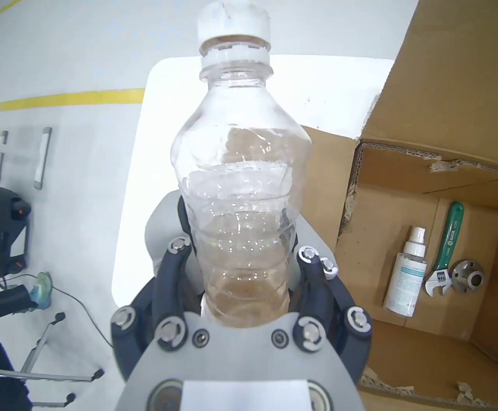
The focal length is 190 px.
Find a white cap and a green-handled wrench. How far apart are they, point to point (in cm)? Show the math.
White cap: pixel (414, 247), depth ≈ 28.0 cm
Green-handled wrench: pixel (440, 277), depth ≈ 27.6 cm
Offset in the image plane ≈ 7.1 cm
Depth offset = 28.0 - 27.6 = 0.4 cm
Straight-line distance = sqrt(offset in the image plane^2 + depth offset^2) = sqrt(7.1^2 + 0.4^2) = 7.1 cm
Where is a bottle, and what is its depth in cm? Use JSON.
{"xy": [410, 266], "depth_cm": 27.5}
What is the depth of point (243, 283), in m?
0.089
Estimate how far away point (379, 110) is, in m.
0.144
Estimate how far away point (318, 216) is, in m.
0.180
